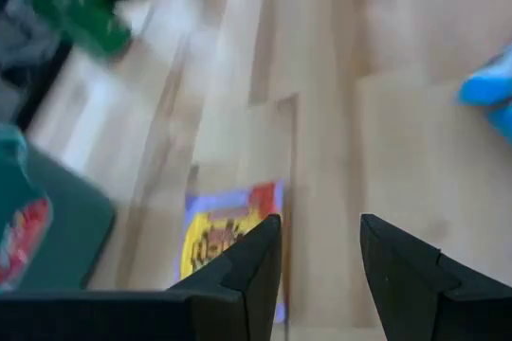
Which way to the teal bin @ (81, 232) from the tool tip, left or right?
left
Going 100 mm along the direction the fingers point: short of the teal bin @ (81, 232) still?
no
